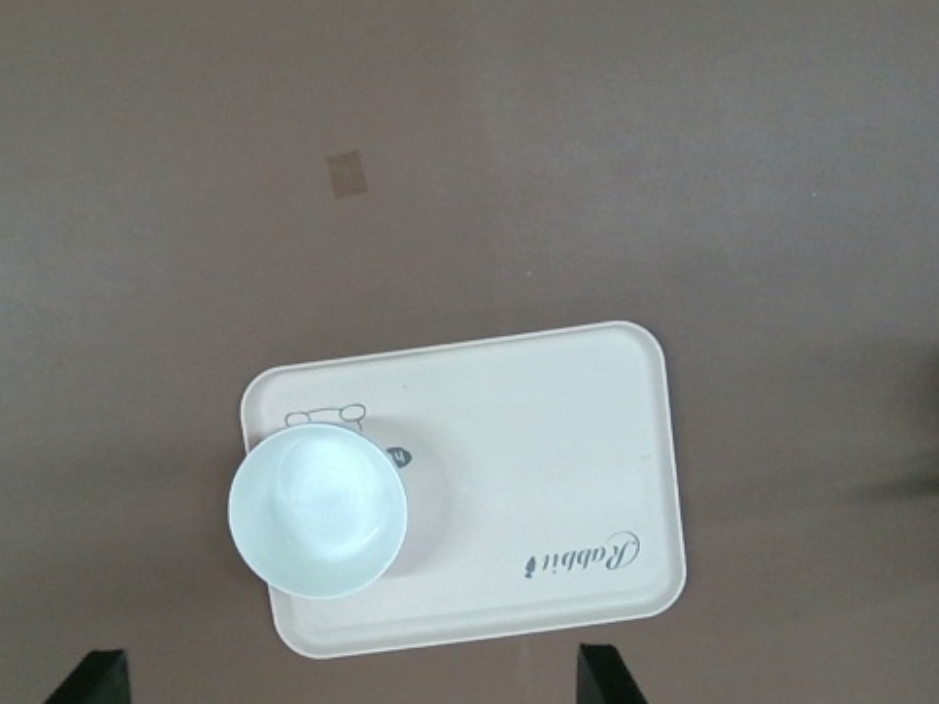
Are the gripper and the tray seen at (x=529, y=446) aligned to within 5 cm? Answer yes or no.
No.
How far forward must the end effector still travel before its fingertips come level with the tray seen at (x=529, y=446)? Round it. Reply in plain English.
About 38 cm, forward only.
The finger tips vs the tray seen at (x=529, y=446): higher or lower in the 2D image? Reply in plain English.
In the 2D image, the finger tips appear lower than the tray seen at (x=529, y=446).
